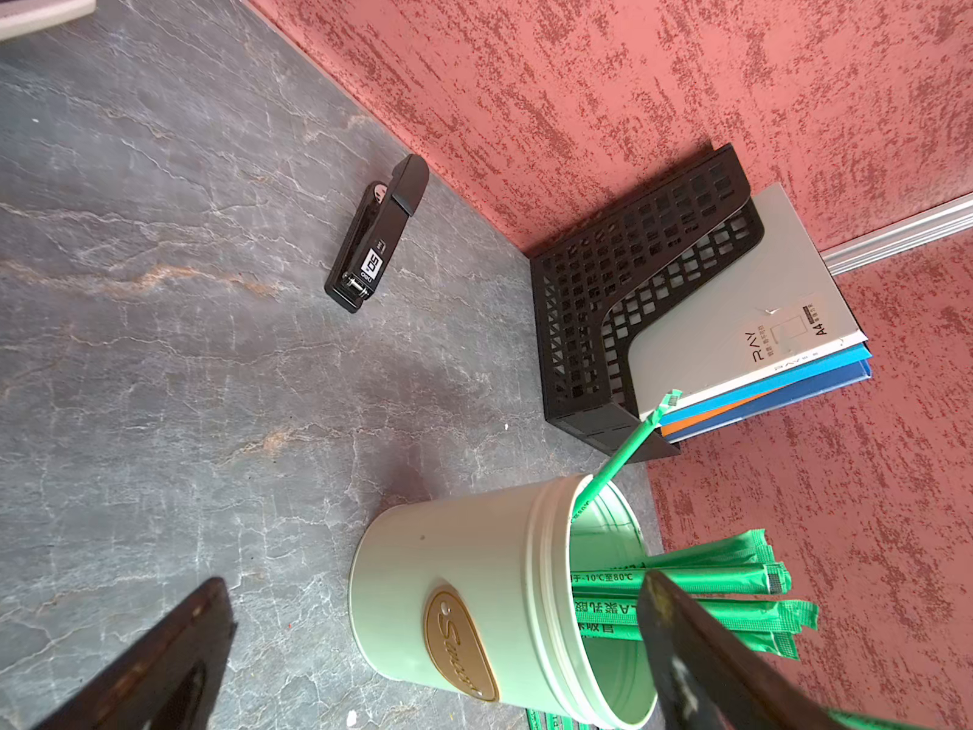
What's the left-right separation from the fingertips to the straw at pixel (643, 434)?
Answer:
right by 4.1 inches
Q: lateral offset of the brown oval badge from the end effector's fingertips.
Answer:
right by 0.5 inches
What is the Euclidean distance from the gripper fingertips to the black stapler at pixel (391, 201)?
Answer:
12.2 inches
how far do the fingers have to go forward to get to the brown oval badge
Answer:
2.4 inches
Forward gap along the gripper's axis between gripper tips and the straw at pixel (643, 434)?
Answer:
4.1 inches
